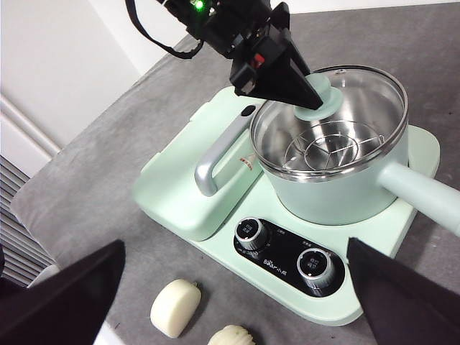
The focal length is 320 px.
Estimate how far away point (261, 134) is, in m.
0.367
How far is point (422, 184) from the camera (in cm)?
26.8
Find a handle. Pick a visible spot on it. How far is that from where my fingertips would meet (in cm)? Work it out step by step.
Where the fingertips would meet: at (238, 249), depth: about 12.3 cm
Handle: at (433, 198), depth: about 25.9 cm
Ahead = object depth - fingertip depth = 25.9 - 12.3 = 13.6 cm
Right of the fingertips: about 15.6 cm
Down from the fingertips: about -0.9 cm
Straight-line distance = sqrt(ahead^2 + right^2 + down^2) = sqrt(13.6^2 + 15.6^2 + (-0.9)^2) = 20.7 cm
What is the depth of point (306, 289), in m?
0.315
